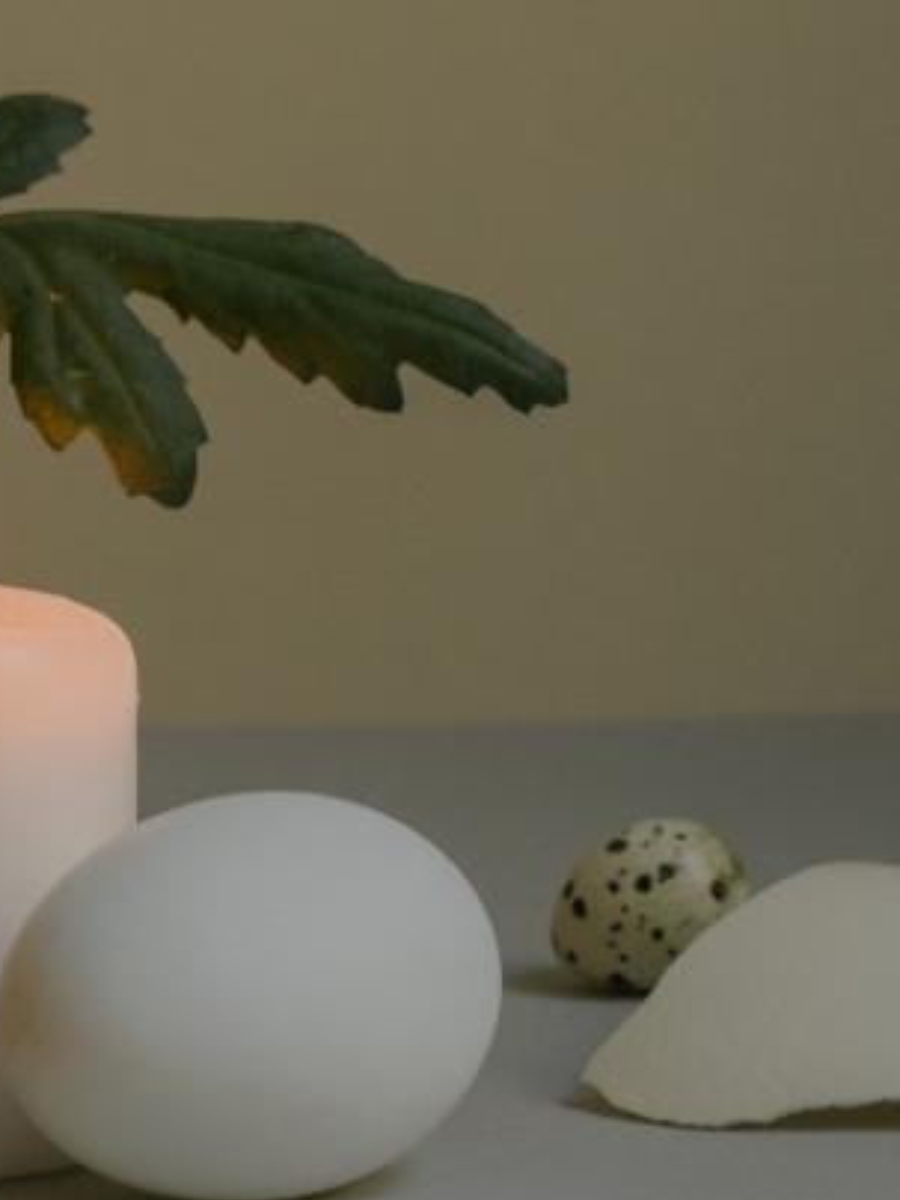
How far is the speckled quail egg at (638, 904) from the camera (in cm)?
86.9
